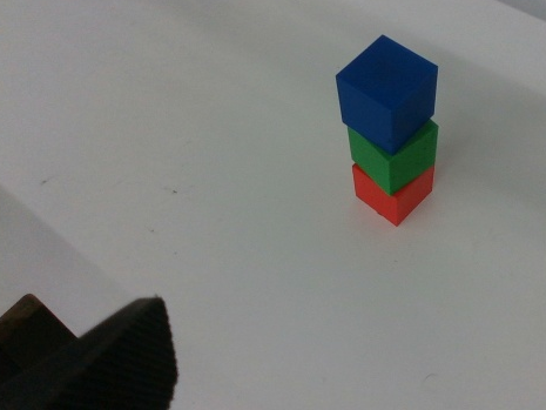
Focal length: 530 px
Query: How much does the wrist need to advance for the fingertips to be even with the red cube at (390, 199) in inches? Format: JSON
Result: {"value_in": 12.3}
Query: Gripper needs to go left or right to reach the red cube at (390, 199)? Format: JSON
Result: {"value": "right"}
